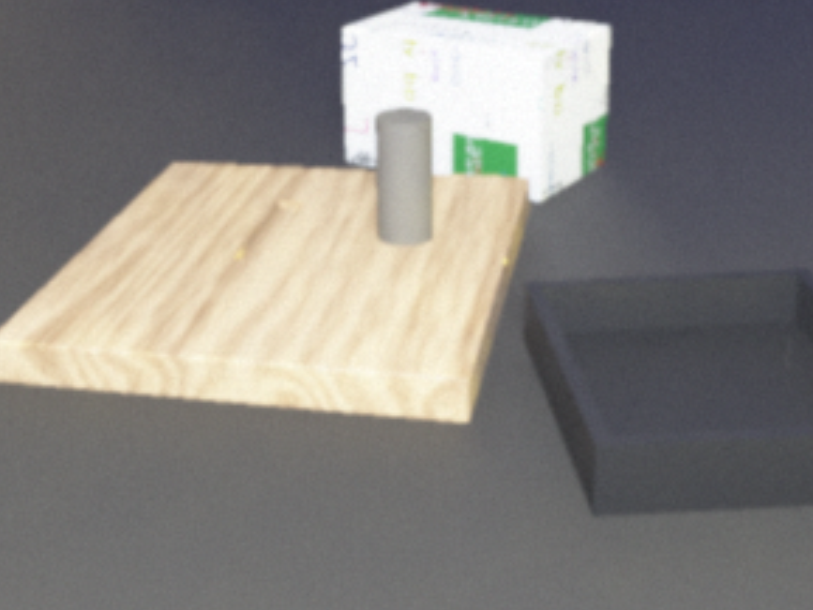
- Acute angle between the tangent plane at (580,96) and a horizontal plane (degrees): 90
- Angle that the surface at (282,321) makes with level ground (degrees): 0
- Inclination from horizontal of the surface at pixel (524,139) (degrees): 90
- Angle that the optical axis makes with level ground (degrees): 25
